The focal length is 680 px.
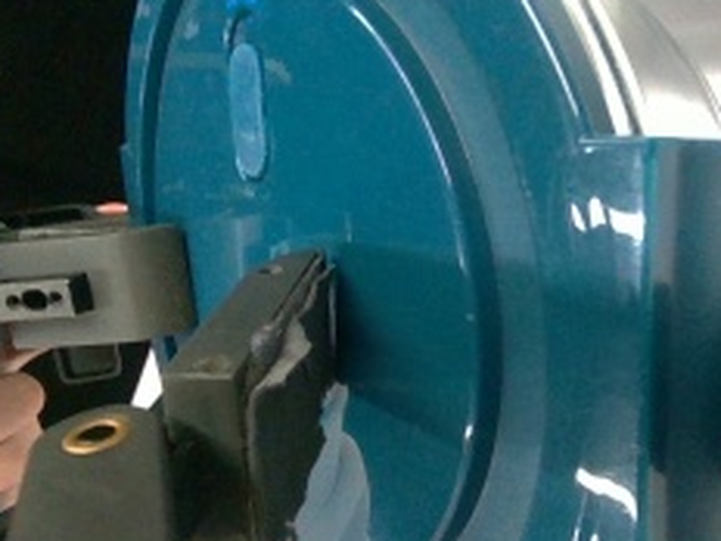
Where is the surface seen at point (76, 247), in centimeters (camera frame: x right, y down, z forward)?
(-6.0, -0.5, 15.7)

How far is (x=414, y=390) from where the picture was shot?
0.086 metres

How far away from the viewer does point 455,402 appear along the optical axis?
0.079 meters

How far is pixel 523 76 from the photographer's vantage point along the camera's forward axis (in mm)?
63

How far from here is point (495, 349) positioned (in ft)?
0.240

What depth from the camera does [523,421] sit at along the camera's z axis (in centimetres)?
7.2

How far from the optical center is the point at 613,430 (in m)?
0.058

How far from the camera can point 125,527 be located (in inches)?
2.14

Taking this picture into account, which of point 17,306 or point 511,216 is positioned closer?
point 511,216

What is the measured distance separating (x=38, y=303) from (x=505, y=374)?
0.119 m

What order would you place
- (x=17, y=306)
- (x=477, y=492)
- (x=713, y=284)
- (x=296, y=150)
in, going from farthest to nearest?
1. (x=17, y=306)
2. (x=296, y=150)
3. (x=477, y=492)
4. (x=713, y=284)

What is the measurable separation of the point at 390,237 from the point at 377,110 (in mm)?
16

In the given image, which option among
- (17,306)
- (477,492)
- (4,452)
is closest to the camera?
(477,492)

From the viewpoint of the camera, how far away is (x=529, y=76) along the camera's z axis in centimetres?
6.3

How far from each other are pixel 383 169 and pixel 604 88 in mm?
32

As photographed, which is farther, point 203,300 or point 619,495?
point 203,300

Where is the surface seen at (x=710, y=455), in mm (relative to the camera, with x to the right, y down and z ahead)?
(32, 17, 59)

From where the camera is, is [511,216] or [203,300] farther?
[203,300]

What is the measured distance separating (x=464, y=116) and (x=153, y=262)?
0.382 ft

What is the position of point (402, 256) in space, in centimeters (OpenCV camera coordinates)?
(0.5, -0.2, 8.3)

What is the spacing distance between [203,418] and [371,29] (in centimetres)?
4.8

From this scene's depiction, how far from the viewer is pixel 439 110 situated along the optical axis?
0.075m

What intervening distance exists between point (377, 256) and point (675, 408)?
4.3 centimetres
